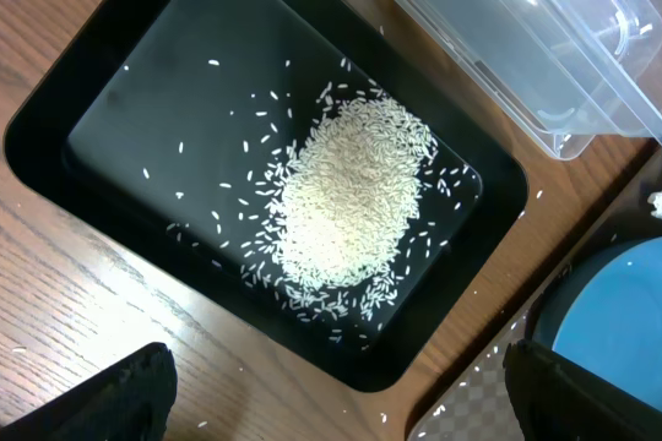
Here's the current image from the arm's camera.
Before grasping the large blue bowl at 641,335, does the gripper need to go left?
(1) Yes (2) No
(2)
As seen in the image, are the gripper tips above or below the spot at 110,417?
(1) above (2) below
(1)
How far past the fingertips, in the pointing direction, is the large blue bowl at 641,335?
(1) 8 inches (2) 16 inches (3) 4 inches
(1)
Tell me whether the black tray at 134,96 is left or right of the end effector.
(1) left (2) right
(1)
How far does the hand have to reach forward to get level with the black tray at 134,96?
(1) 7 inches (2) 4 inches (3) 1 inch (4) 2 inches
(1)
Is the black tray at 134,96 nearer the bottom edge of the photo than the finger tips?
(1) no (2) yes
(1)
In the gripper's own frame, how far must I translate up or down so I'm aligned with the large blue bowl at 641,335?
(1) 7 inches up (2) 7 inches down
(2)
